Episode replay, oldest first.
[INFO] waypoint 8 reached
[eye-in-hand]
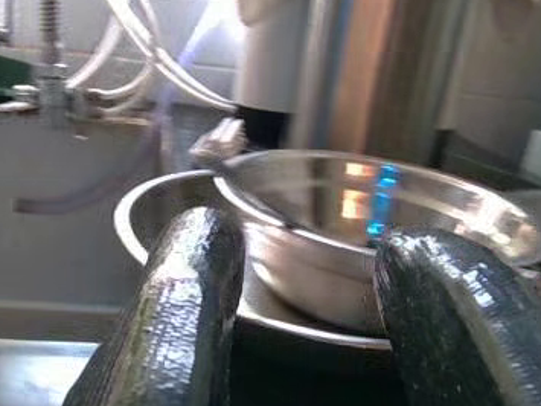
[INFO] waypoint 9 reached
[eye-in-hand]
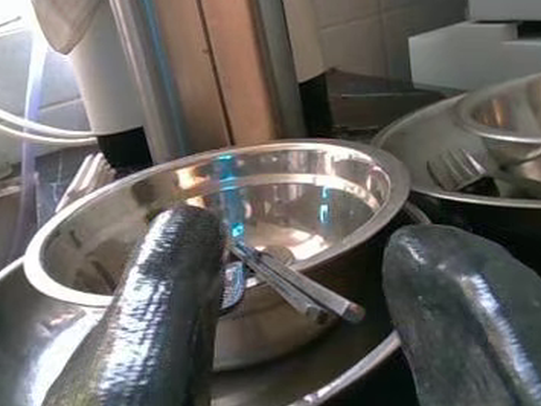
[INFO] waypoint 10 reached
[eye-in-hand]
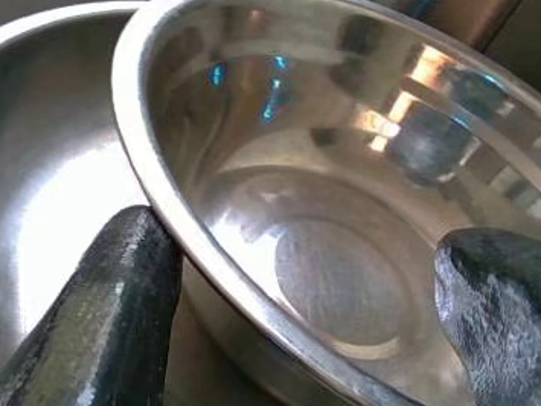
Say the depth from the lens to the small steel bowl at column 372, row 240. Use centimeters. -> About 16.9 cm.
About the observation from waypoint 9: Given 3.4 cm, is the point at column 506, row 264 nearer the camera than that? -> No.
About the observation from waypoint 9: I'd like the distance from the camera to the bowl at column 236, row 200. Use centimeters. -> About 27.4 cm.
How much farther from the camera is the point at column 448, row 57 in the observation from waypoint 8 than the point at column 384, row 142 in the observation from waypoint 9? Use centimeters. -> 10.8 cm.
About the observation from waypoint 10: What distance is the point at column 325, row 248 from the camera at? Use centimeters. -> About 16.3 cm.
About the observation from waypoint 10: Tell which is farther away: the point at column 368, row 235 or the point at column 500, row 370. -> The point at column 368, row 235.
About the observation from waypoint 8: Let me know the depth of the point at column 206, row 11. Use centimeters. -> About 62.4 cm.
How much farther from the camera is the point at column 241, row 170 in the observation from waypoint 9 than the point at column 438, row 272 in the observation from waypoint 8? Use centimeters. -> 20.1 cm.
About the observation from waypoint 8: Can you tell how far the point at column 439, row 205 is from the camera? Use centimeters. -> About 31.5 cm.
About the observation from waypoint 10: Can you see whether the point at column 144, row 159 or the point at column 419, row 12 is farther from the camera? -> The point at column 419, row 12.
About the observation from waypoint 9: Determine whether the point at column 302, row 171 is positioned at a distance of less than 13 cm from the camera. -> No.
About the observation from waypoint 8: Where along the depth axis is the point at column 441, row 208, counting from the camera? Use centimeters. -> About 31.4 cm.
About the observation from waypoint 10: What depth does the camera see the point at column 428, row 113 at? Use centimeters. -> About 18.0 cm.
